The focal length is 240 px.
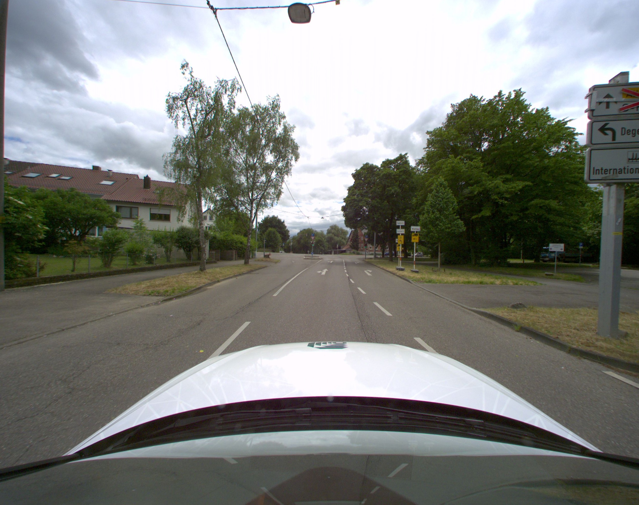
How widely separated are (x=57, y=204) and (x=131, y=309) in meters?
14.6

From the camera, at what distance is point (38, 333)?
4.52m

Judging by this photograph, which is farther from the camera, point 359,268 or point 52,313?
point 359,268

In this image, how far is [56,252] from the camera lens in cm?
1615

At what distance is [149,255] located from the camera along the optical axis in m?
15.2

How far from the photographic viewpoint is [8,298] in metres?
6.73

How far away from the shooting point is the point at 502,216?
2250 cm

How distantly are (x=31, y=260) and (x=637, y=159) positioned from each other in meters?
17.0

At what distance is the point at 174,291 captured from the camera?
8.92 meters

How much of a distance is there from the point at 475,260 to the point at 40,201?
30.9 m

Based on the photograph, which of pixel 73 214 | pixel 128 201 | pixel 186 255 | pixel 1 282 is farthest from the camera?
pixel 128 201

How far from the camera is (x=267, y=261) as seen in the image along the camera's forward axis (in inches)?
1096

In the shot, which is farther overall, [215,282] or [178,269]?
[178,269]

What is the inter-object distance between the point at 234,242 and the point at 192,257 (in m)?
8.60

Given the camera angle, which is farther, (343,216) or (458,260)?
(343,216)

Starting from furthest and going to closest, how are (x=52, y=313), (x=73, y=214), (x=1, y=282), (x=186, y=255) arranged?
1. (x=186, y=255)
2. (x=73, y=214)
3. (x=1, y=282)
4. (x=52, y=313)

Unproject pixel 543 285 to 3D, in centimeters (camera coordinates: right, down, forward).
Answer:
(1042, 163, 1135)

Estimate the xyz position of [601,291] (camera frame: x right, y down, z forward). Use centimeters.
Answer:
(1153, 165, 994)

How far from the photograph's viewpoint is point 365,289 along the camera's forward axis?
969 centimetres

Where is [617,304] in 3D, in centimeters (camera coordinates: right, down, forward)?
(891, 161, 726)

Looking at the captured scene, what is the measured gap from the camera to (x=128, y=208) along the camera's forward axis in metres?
25.7

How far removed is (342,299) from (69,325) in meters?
6.46

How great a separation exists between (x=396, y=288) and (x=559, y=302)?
5.09m
